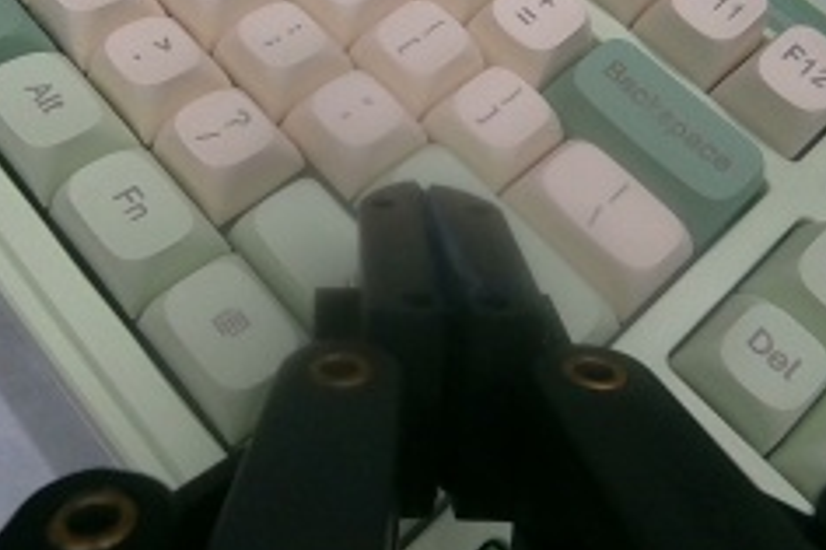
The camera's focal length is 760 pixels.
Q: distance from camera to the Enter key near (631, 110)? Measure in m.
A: 0.124 m
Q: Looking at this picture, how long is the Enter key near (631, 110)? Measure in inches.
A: 1.4 in
